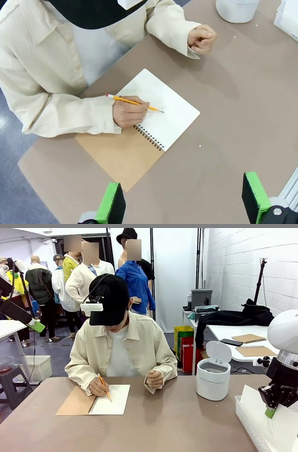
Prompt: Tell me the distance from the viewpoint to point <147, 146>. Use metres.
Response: 0.560 m

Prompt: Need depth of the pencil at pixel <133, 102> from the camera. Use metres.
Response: 0.532 m

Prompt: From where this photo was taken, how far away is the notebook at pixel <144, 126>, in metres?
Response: 0.578 m

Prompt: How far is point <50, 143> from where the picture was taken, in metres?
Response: 0.588 m

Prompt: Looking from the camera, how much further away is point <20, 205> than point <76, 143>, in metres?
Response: 0.771 m

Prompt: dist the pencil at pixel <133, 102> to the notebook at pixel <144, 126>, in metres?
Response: 0.079 m

